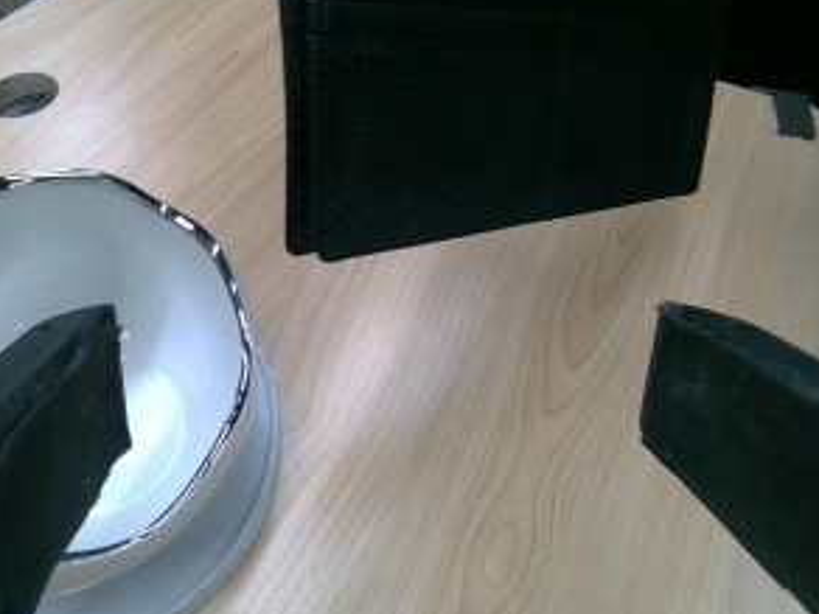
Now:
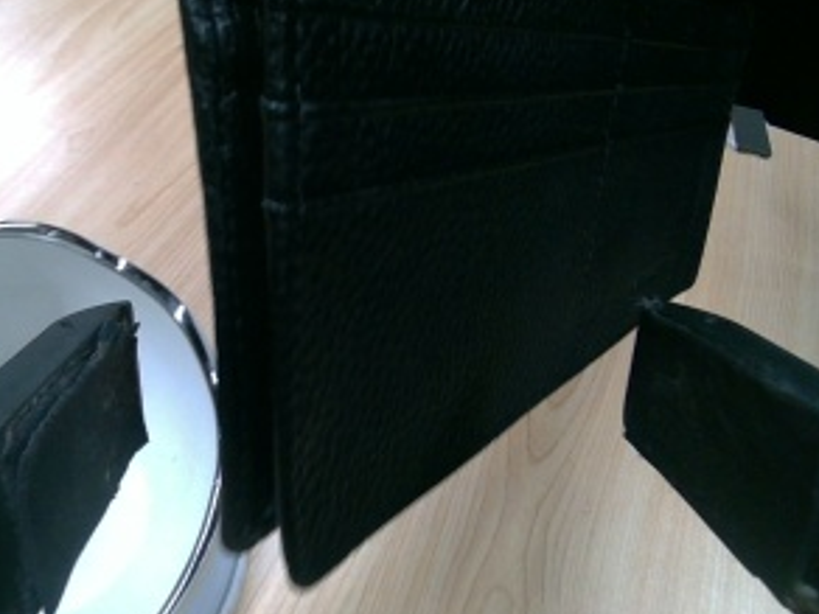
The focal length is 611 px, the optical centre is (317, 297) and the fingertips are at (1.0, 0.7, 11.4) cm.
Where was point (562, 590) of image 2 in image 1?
[570, 528]
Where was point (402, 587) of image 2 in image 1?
[416, 516]
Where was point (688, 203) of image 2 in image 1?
[673, 129]
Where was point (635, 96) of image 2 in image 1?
[590, 20]
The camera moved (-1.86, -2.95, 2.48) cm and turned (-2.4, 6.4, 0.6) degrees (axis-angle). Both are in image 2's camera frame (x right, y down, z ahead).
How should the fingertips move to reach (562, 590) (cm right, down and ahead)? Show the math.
Same point in image 1: (570, 528)
Lens distortion: small
With the camera's turn undone = (570, 528) rotated by (2.4, -6.4, -0.6) degrees = (492, 489)
Disparity in y = 489 - 590 = -101 px
Pixels from centre = 489 - 297 = 192 px
Depth = (focal length * move down - pixels from centre * move ahead) / disparity = (611 * (-2.95) - 192 * 2.48) / (-101) = (-1802.45 - 476.16) / (-101) = -2278.61 / (-101) = 22.6 cm
Right of the camera = (x - centre x) * depth / focal length = (562 - 317) * 22.6 / 611 = 9.1 cm
Down from the camera = (y - centre y) * depth / focal length = (590 - 297) * 22.6 / 611 = 10.8 cm
From the fingertips = (right, down, depth) - fingertips = (9.1, 10.8, 22.6) - (1.0, 0.7, 11.4) = (8.1, 10.1, 11.2) cm
Between the fingers? no
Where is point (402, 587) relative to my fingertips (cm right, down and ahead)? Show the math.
Same point in image 1: (416, 516)
Lens distortion: small
With the camera's turn undone = (416, 516) rotated by (2.4, -6.4, -0.6) degrees = (348, 484)
Disparity in y = 484 - 587 = -103 px
Pixels from centre = 484 - 297 = 187 px
Depth = (focal length * move down - pixels from centre * move ahead) / disparity = (611 * (-2.95) - 187 * 2.48) / (-103) = (-1802.45 - 463.76) / (-103) = -2266.21 / (-103) = 22.0 cm
Right of the camera = (x - centre x) * depth / focal length = (402 - 317) * 22.0 / 611 = 3.1 cm
Down from the camera = (y - centre y) * depth / focal length = (587 - 297) * 22.0 / 611 = 10.4 cm
From the fingertips = (right, down, depth) - fingertips = (3.1, 10.4, 22.0) - (1.0, 0.7, 11.4) = (2.1, 9.7, 10.6) cm
Between the fingers? no
